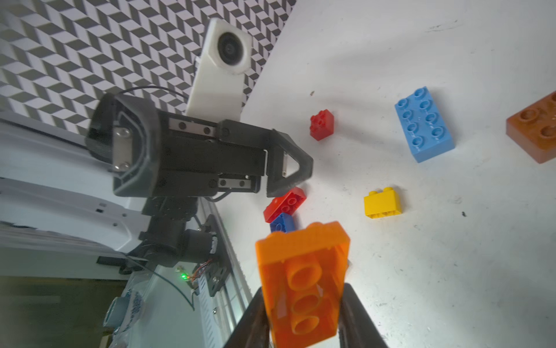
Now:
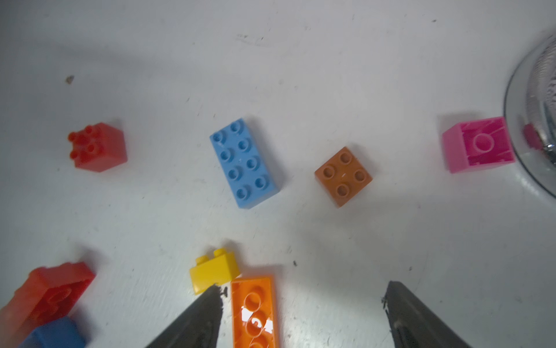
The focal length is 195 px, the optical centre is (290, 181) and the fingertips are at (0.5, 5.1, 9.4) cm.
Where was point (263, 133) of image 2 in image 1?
[446, 100]
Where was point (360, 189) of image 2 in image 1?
out of view
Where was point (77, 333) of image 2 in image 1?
[293, 226]
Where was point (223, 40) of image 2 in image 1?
[416, 33]
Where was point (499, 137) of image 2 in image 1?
out of view
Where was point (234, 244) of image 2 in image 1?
[400, 189]
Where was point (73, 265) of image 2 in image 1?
[298, 188]
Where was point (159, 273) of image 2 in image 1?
[340, 202]
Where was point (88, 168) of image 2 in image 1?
[315, 136]
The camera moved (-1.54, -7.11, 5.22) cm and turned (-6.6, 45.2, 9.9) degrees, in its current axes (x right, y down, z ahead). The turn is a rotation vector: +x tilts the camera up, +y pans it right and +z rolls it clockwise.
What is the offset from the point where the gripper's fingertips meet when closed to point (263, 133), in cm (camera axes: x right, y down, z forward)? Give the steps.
Match in image 1: (446, 100)
Lens distortion: small
Without the rotation = (446, 100) rotated by (6.6, -45.2, -9.9) degrees = (256, 82)
Disparity in y = 82 − 133 = -51 px
Pixels from centre = 82 − 181 = -99 px
Depth = (focal length × move down − pixels from centre × move ahead) ÷ disparity = (195 × (-7.11) − (-99) × 5.22) ÷ (-51) = (-1386.45 − (-516.78)) ÷ (-51) = -869.67 ÷ (-51) = 17.1 cm
Right of the camera ≈ -2.3 cm
Down from the camera ≈ -3.9 cm
Offset = (right, down, depth) − fingertips = (-2.3, -3.9, 17.1) − (0.5, 5.1, 9.4) = (-2.8, -9.0, 7.7) cm
Would closing now pinch that exact spot? no
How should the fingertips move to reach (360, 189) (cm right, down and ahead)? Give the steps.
Match in image 1: out of view, so can't triangulate
Depth by eye ≈ 14.4 cm
Right of the camera = (x − centre x) × depth ÷ focal length = (360 − 290) × 14.4 ÷ 195 = 5.2 cm
Down from the camera = (y − centre y) × depth ÷ focal length = (189 − 181) × 14.4 ÷ 195 = 0.6 cm
Offset = (right, down, depth) − fingertips = (5.2, 0.6, 14.4) − (0.5, 5.1, 9.4) = (4.7, -4.5, 5.0) cm
Would closing now pinch that exact spot? no
